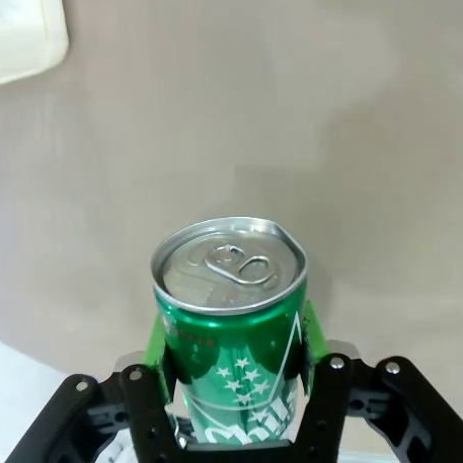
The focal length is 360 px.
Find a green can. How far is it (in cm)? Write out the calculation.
Position in the image: (228, 275)
Endpoints: (165, 330), (300, 330)
Size in pixels = 300 - 165 = 135 px
Physical size ≈ 4.5 cm
Depth = focal length × physical size / size in pixels = 360 × 4.5 / 135 = 12.0 cm
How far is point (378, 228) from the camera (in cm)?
16.6
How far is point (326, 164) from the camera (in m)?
0.159
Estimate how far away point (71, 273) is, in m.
0.265
